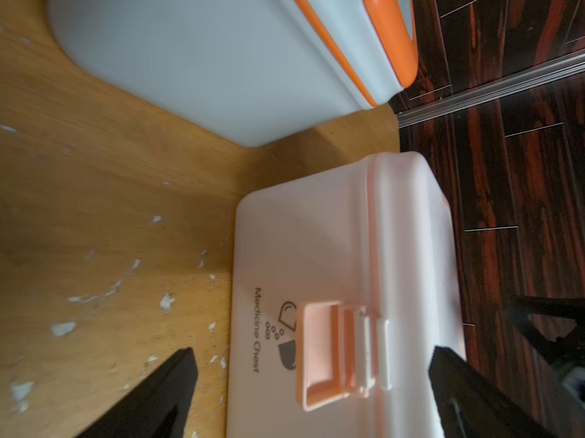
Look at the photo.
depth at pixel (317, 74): 0.135 m
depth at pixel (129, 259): 0.158 m
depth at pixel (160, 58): 0.132 m
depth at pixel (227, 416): 0.194 m
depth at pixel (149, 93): 0.160 m
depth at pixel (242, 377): 0.186 m
